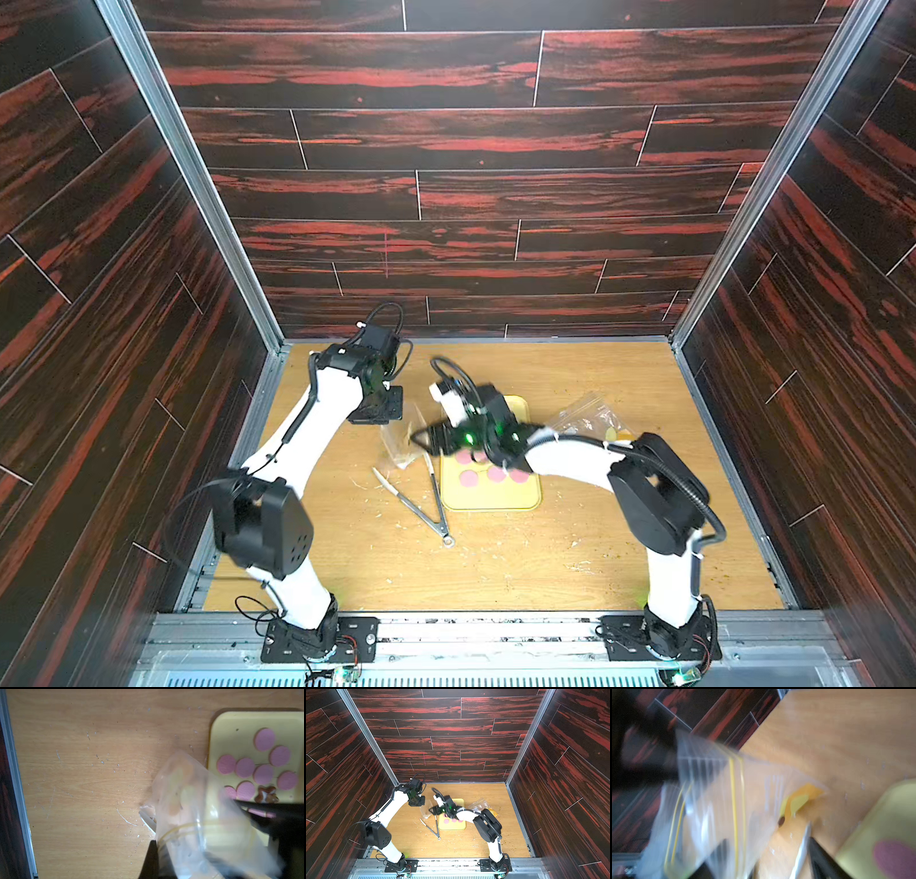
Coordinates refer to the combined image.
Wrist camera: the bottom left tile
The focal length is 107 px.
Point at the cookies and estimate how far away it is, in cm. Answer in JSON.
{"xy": [263, 774], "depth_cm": 24.9}
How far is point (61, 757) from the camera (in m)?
0.242
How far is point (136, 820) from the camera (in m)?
0.268
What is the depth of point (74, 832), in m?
0.272
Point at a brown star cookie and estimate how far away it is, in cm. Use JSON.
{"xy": [266, 796], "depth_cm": 25.6}
